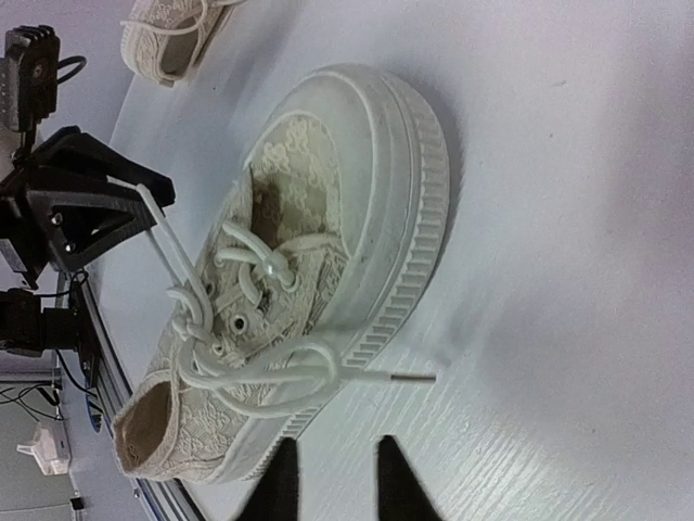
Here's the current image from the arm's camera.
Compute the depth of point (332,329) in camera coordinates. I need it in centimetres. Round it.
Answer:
Somewhere near 14 centimeters.
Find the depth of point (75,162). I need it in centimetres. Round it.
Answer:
Estimated at 18 centimeters.
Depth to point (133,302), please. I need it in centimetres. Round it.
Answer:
Around 37 centimeters.
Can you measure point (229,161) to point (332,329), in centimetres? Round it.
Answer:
The distance is about 18 centimeters.
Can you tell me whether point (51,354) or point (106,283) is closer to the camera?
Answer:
Point (106,283).
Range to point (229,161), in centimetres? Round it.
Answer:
I'd estimate 26 centimeters.
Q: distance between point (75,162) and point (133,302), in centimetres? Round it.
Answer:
I'd say 22 centimeters.
